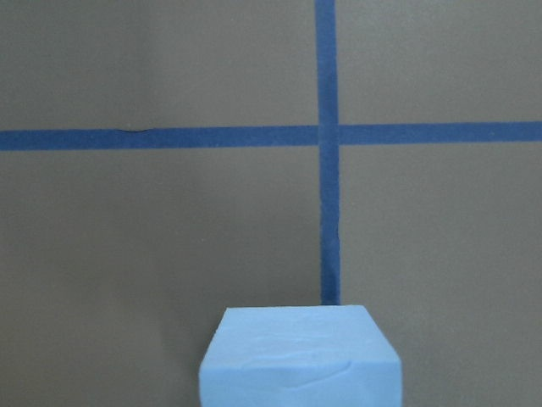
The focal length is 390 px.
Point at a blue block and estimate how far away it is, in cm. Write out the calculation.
Pixel: (281, 356)
Opposite edges: (205, 356), (397, 356)
Size in pixels = 397 - 205 = 192 px
Real size ~ 6.2 cm
Depth = focal length * real size / size in pixels = 390 * 6.2 / 192 = 12.6 cm
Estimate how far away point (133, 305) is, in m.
0.196
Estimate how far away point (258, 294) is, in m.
0.197
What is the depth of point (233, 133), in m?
0.192
